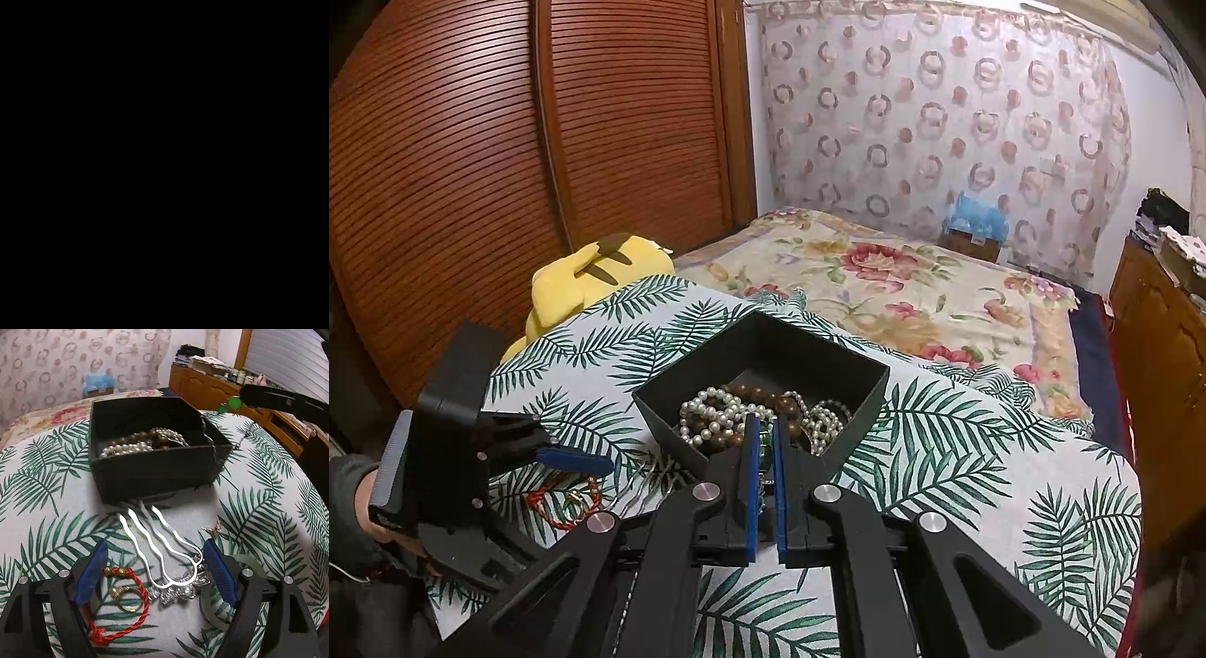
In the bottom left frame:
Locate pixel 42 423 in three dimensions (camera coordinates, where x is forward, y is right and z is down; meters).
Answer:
(0.739, -0.815, -0.497)

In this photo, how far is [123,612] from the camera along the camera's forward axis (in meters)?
0.09

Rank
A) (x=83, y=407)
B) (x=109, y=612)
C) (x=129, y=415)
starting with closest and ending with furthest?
(x=109, y=612)
(x=129, y=415)
(x=83, y=407)

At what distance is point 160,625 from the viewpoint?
86 mm

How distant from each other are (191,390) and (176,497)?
188.7 centimetres

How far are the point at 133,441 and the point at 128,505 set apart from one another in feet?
0.30

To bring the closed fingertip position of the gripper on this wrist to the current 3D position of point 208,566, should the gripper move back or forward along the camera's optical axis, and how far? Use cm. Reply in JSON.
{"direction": "back", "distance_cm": 2.8}

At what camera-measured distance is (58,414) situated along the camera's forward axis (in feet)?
2.68

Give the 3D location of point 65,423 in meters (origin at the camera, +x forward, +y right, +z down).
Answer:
(0.748, -0.596, -0.440)

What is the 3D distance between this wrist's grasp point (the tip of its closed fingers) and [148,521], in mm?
21

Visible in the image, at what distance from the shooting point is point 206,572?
11.7 centimetres

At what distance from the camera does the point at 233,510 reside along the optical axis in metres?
0.16

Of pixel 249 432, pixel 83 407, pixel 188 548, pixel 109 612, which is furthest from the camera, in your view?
pixel 83 407

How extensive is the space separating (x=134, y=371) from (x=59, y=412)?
1.22m

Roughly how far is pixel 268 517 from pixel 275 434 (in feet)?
3.88

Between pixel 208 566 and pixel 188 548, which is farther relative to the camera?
pixel 188 548

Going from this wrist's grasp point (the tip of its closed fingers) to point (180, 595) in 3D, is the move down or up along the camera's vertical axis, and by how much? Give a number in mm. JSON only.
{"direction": "down", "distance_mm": 38}

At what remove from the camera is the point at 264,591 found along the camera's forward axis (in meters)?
0.06

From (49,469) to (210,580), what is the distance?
22.1cm

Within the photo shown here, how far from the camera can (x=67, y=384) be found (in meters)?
1.22

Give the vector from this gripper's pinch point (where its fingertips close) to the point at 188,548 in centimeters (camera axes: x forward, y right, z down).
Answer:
(0.0, 2.8, 0.6)

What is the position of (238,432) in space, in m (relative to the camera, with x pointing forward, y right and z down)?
(0.285, 0.158, -0.131)

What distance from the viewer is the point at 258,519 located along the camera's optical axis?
15.9 centimetres

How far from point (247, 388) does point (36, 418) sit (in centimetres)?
130.2

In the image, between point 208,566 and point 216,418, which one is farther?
point 216,418

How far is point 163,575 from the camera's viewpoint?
0.11 meters

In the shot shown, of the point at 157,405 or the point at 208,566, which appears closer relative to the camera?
the point at 208,566
